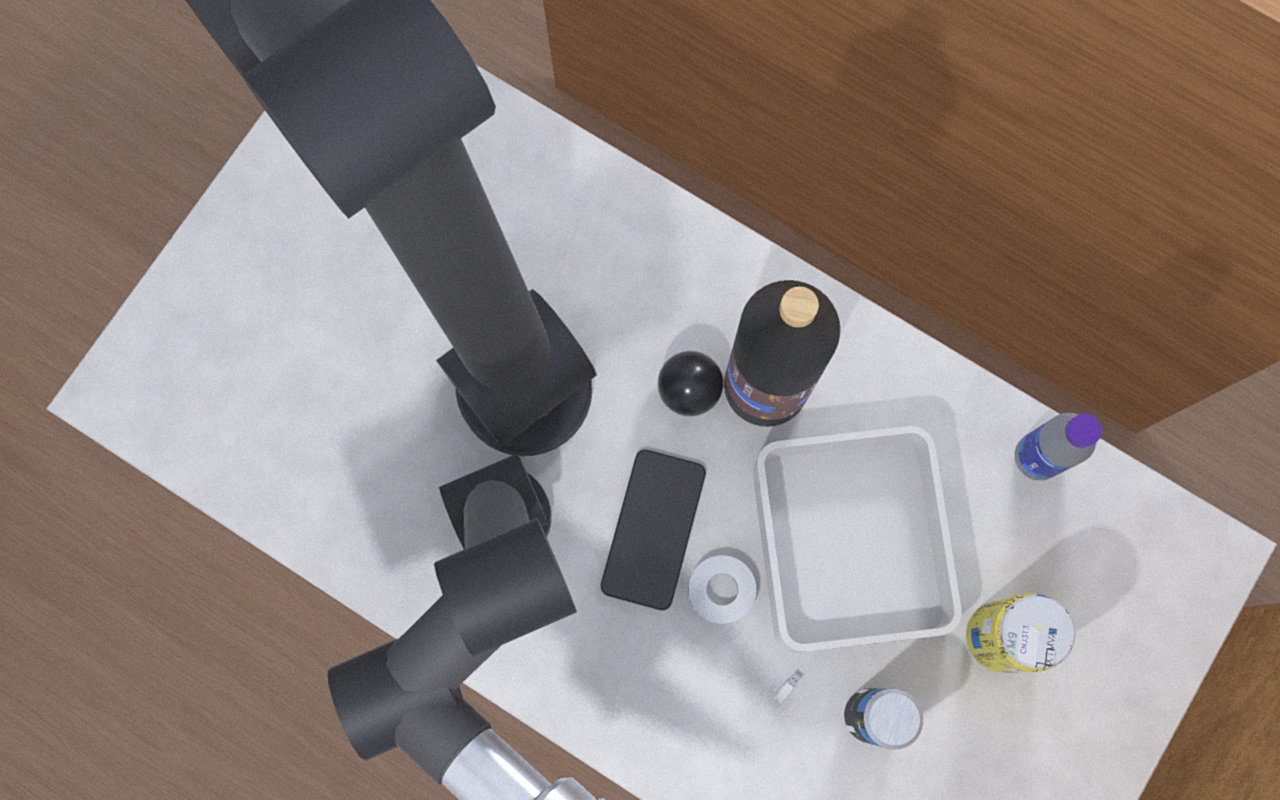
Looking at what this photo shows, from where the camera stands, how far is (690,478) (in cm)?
140.4

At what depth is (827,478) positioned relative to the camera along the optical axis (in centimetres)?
140.9

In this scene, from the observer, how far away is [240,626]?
2.255 m

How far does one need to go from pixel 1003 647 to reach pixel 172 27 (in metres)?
1.895

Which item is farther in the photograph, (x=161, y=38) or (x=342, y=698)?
(x=161, y=38)

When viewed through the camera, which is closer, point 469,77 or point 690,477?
point 469,77

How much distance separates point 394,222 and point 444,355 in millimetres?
372

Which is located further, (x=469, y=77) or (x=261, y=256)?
(x=261, y=256)

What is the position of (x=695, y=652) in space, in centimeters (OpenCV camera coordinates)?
(5.5, 25.1, 137.8)

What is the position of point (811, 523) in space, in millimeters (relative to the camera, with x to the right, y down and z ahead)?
(173, 125, 1400)

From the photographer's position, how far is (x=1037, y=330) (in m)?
2.165

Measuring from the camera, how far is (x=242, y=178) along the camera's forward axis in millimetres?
1478

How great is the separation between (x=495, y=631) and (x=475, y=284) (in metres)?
0.263

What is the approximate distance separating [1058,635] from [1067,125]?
24.95 inches

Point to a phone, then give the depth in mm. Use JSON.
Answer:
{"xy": [653, 530], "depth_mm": 1394}

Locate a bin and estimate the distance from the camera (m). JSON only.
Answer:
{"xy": [855, 539], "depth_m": 1.397}

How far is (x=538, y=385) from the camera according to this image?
128.3 cm

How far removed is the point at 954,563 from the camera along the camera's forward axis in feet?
4.576

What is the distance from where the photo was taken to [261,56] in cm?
95.9
